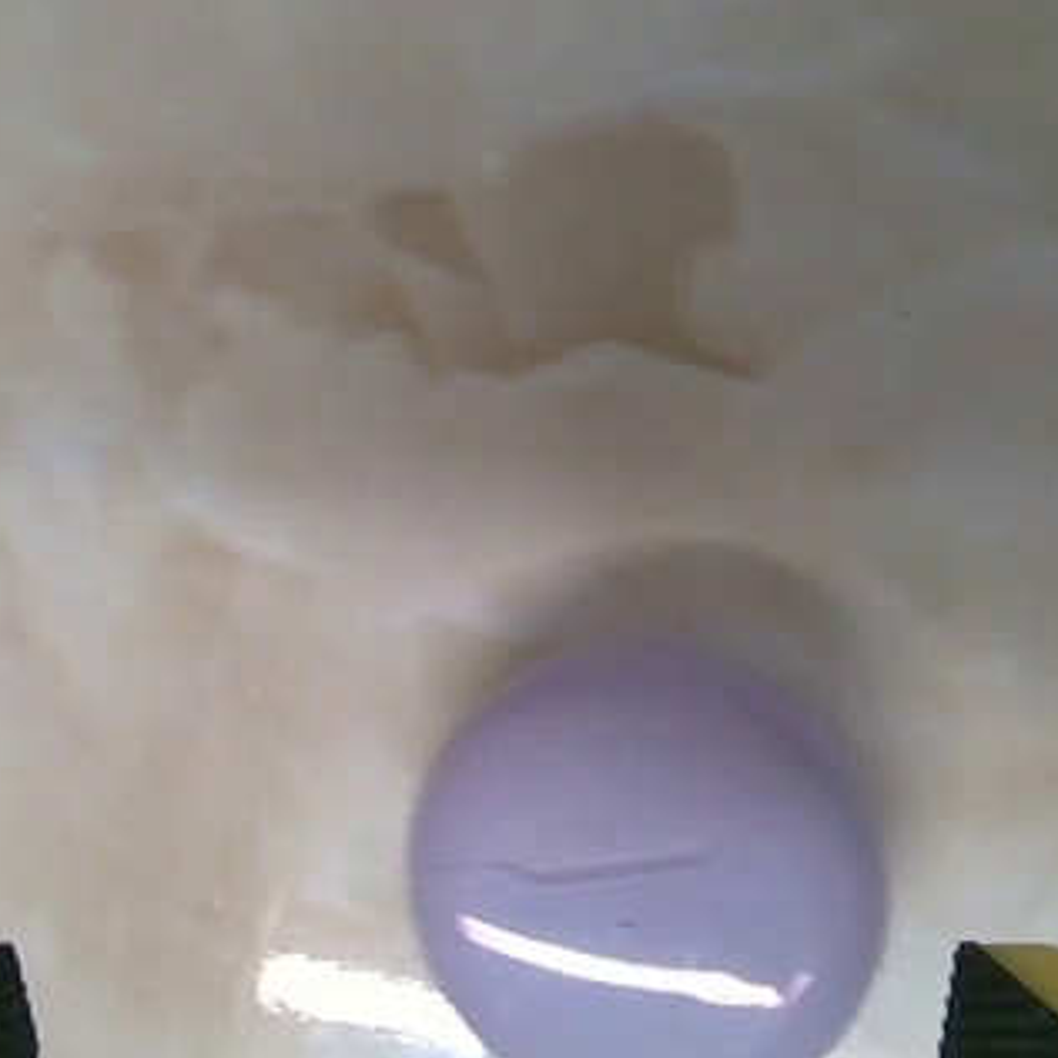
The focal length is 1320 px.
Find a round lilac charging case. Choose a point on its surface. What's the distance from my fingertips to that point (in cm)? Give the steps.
Where the fingertips would meet: at (491, 1010), depth ≈ 9.3 cm
Round lilac charging case: at (641, 858), depth ≈ 13.2 cm
Forward = object depth - fingertip depth = 13.2 - 9.3 = 3.9 cm
Right of the fingertips ≈ 1.5 cm
Down from the fingertips ≈ -0.1 cm
Straight-line distance = √(forward² + right² + down²) = √(3.9² + 1.5² + (-0.1)²) = 4.2 cm
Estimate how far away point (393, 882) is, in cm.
15.7
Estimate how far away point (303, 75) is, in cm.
14.8
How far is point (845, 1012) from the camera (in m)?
0.128
